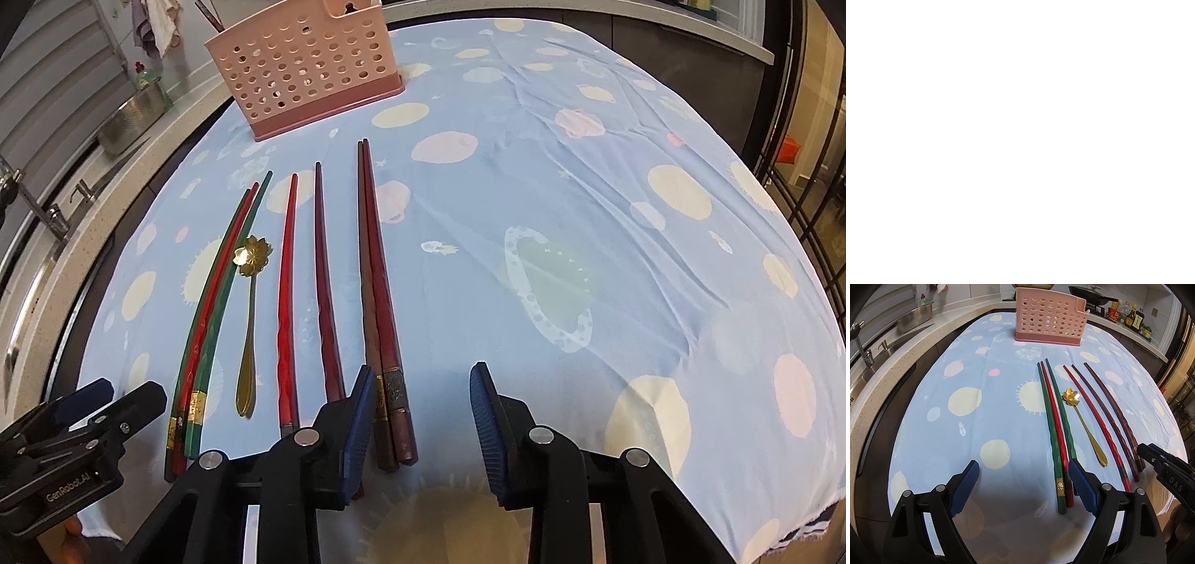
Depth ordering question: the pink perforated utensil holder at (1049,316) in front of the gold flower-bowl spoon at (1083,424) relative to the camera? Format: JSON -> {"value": false}
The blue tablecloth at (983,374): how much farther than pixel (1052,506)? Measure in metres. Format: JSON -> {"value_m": 0.094}
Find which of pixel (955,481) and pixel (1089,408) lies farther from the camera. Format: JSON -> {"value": "pixel (1089,408)"}
